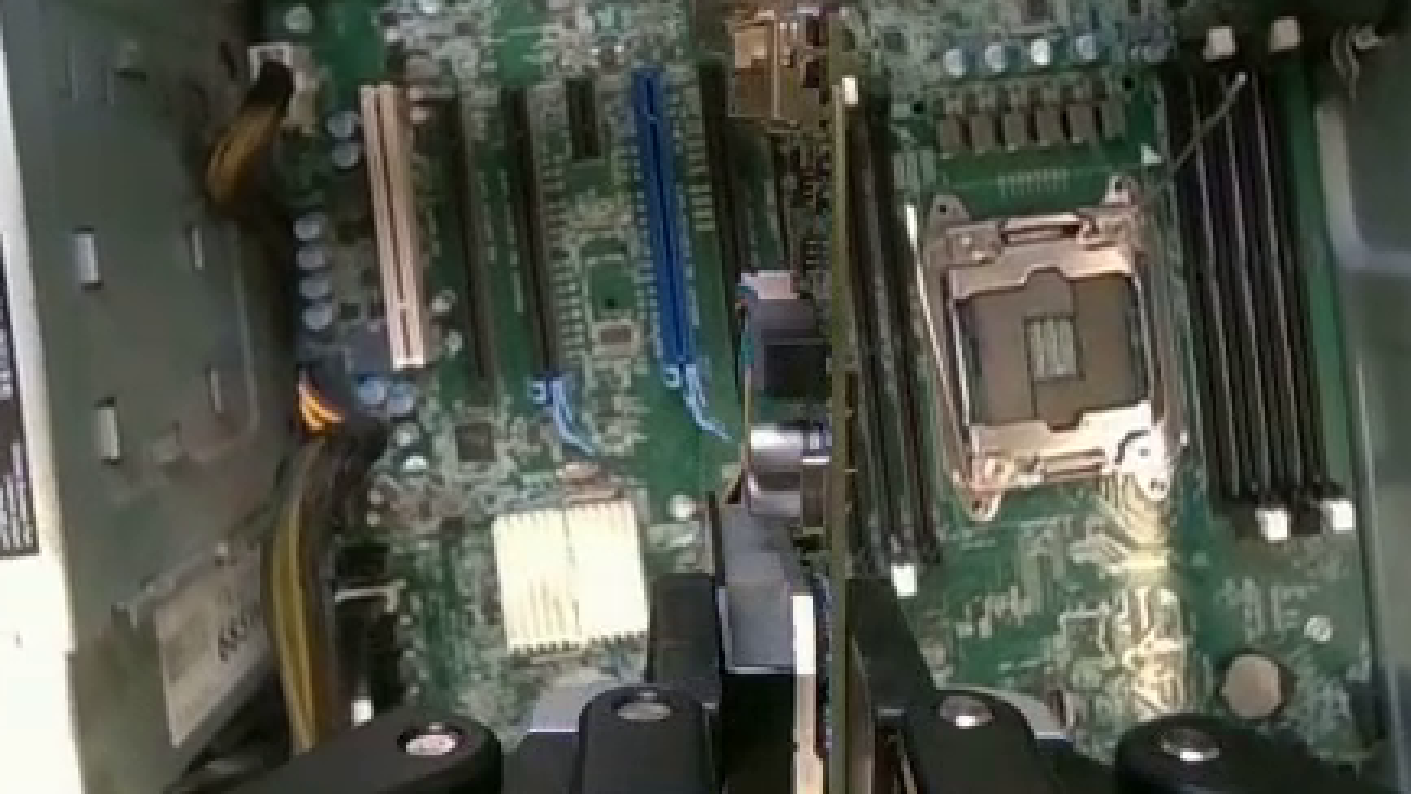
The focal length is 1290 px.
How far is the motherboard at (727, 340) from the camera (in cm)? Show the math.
True span ≈ 31.4 cm
Opposite edges: (318, 387), (1326, 272)
Apparent span = √((1326 - 318)² + (387 - 272)²) = 1015 px
Distance = focal length · true span / apparent span = 1290 · 31.4 / 1015 = 39.9 cm
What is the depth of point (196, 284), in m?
0.34
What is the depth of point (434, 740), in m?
0.11
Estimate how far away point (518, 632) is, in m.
0.39
